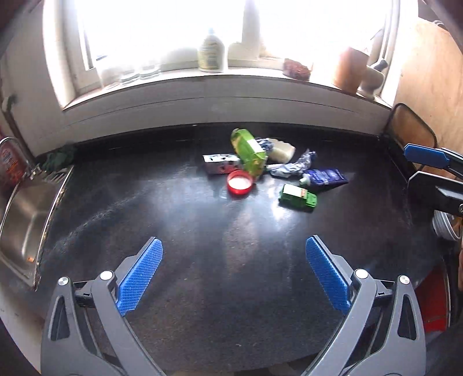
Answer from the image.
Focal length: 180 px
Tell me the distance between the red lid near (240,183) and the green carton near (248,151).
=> About 6.8cm
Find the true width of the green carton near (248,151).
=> About 5.3cm
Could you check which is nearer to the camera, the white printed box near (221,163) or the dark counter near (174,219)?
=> The dark counter
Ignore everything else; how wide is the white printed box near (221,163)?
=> About 4.5cm
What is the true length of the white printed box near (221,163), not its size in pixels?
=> About 8.0cm
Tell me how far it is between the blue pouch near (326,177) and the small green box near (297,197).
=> About 11.4cm
